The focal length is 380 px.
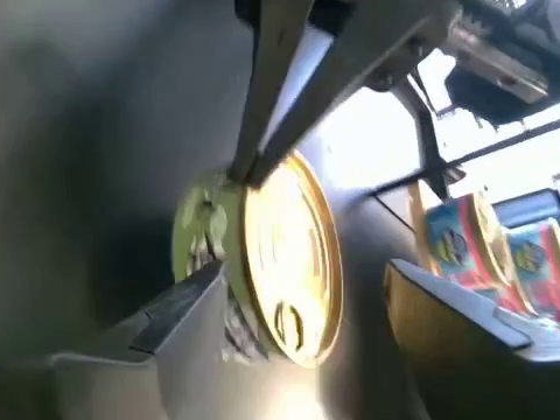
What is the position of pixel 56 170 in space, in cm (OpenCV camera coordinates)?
(-8.4, -1.5, 14.2)

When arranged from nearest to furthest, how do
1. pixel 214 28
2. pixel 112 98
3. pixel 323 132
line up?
1. pixel 112 98
2. pixel 214 28
3. pixel 323 132

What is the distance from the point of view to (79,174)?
0.487 feet

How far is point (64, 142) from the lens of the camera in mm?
148

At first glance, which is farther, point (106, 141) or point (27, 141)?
point (106, 141)

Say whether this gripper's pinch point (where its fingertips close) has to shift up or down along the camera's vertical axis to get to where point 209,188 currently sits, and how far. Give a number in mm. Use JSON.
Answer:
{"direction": "up", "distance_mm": 26}

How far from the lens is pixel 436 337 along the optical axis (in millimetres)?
79

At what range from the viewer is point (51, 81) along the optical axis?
5.96 inches

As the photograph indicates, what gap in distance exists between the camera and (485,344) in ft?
0.21

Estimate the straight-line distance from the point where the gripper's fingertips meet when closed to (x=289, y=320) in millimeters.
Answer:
34

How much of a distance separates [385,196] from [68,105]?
1.019 ft

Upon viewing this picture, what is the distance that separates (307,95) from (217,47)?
0.15m

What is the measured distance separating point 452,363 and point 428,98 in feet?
2.10

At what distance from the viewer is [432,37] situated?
4.80 inches

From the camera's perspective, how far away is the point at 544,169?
3.33 metres

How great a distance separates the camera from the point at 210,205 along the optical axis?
0.13 m

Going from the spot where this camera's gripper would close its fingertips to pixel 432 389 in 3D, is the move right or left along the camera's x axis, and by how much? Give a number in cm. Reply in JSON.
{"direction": "right", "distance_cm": 2.3}

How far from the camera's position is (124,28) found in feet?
0.62

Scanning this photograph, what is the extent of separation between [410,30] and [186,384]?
11.1 centimetres

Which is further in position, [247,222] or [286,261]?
[286,261]

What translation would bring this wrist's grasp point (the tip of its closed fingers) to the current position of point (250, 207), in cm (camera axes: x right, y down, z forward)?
(-1.9, -2.0, 1.5)

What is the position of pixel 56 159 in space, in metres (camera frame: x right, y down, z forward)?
(-0.085, -0.019, 0.143)

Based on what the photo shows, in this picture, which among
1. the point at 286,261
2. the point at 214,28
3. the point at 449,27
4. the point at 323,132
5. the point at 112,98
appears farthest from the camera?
the point at 323,132

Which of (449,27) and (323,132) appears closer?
(449,27)

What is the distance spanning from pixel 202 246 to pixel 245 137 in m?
0.04

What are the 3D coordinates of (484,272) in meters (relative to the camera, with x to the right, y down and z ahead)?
(0.159, 0.048, 0.295)

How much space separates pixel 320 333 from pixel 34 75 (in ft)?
0.49
